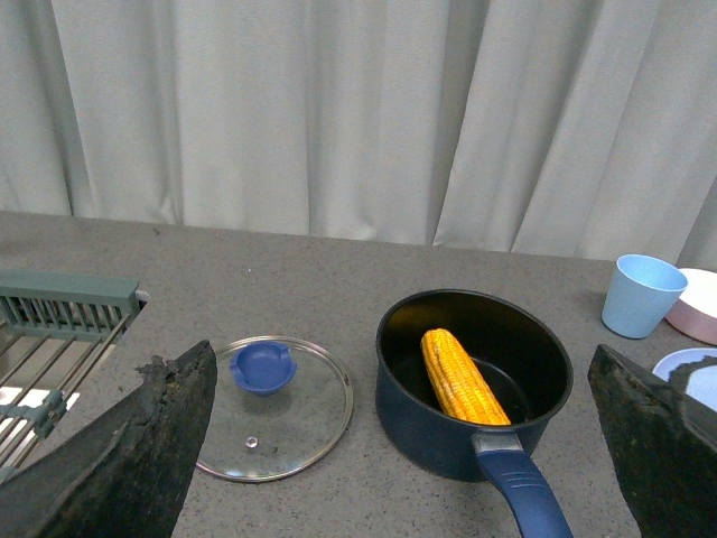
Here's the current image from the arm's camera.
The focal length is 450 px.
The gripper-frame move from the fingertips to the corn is 8.3cm to the right, 21.4cm down and 19.9cm forward.
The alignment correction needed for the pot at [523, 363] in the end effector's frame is 15.7cm to the right and 23.5cm down.
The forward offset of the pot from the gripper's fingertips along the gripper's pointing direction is 26.7cm.
